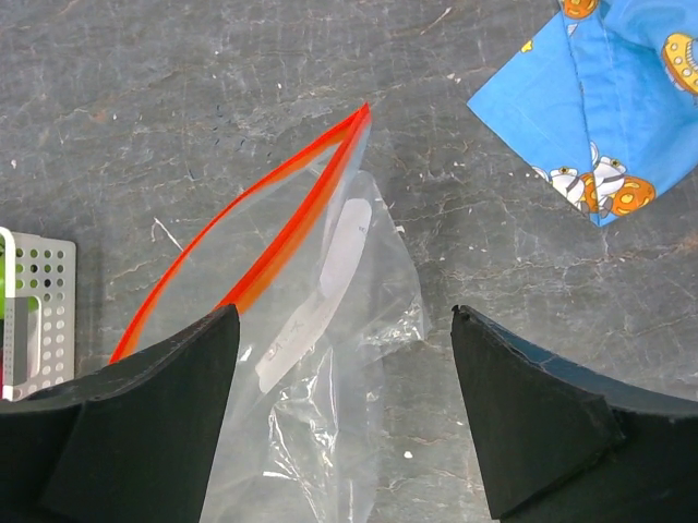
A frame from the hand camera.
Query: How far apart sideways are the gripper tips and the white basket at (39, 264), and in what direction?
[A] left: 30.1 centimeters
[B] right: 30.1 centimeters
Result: A
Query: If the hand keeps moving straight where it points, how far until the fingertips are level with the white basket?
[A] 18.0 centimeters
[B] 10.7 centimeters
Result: A
